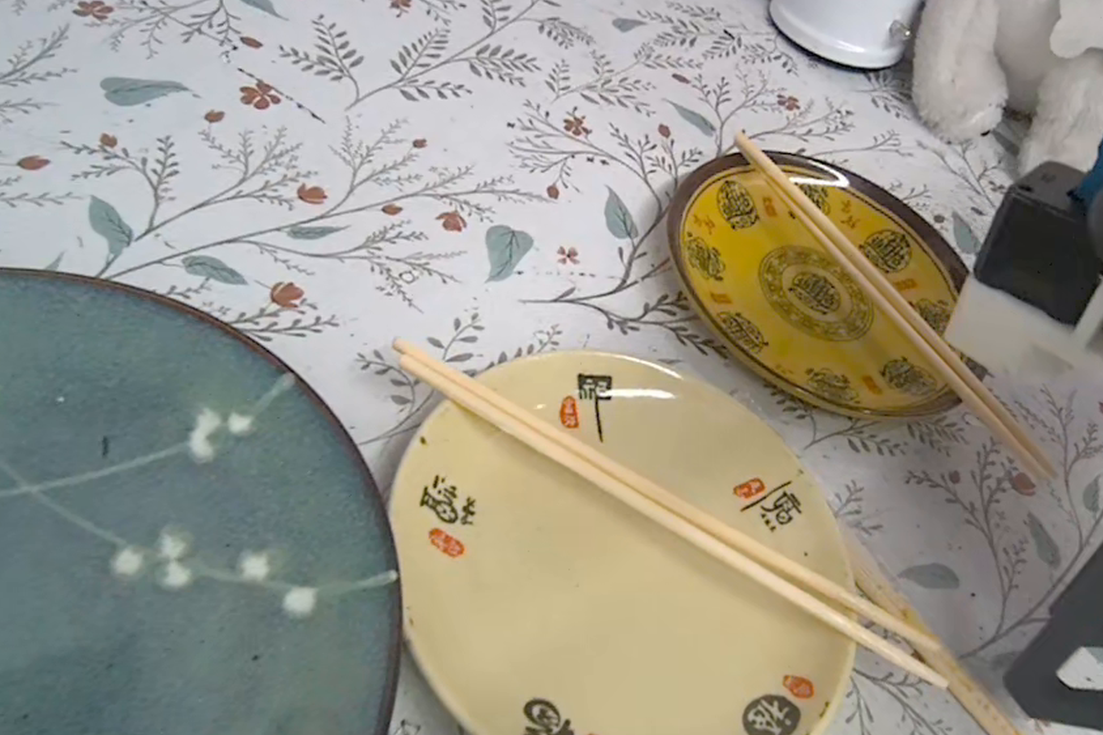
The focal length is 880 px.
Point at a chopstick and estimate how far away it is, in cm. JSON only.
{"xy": [1022, 442], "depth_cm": 34.6}
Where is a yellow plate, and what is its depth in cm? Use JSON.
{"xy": [621, 666], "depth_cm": 26.0}
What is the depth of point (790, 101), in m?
0.485
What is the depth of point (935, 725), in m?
0.280
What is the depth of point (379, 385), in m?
0.301
